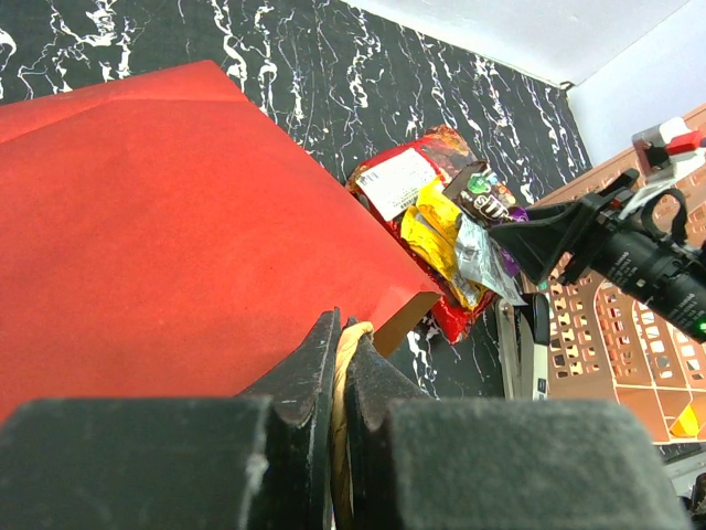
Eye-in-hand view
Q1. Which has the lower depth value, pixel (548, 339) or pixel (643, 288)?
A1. Pixel (643, 288)

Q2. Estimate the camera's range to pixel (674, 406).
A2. 54.4 cm

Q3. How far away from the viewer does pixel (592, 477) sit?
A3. 3.0 cm

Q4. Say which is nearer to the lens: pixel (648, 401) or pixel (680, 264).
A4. Pixel (680, 264)

